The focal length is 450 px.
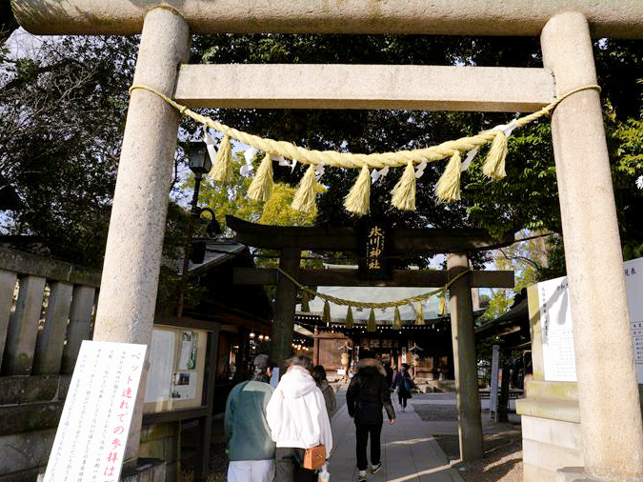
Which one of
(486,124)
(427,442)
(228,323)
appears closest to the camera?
(486,124)

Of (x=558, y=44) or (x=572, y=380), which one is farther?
(x=572, y=380)

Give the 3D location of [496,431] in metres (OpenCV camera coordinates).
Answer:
(4.39, 4.77, 10.80)

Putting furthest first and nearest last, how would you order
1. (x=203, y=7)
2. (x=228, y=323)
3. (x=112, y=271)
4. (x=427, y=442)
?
(x=228, y=323), (x=427, y=442), (x=203, y=7), (x=112, y=271)

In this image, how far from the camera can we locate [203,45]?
822 cm

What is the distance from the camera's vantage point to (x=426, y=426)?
12.7 m

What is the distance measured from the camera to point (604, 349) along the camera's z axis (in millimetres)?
3251

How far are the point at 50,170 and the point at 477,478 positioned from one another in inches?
299

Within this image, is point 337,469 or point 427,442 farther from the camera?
point 427,442

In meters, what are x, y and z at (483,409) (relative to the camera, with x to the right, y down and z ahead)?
(6.37, 6.59, 17.03)

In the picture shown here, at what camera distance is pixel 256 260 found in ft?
65.1

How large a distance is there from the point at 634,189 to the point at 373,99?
3843 mm

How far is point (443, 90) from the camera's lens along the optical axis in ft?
13.3

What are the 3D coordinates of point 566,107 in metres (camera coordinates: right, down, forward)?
(2.18, -1.19, 3.82)

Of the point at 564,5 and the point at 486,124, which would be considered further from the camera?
the point at 486,124

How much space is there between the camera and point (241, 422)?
178 inches

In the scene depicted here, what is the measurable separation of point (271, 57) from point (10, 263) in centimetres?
449

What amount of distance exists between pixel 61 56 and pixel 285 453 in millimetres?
7621

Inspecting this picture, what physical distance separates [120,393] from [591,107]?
4392 millimetres

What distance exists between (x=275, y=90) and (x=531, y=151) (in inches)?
132

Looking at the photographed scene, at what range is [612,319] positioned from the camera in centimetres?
328

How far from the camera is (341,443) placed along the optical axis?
986 cm

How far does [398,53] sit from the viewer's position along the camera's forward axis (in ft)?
22.7
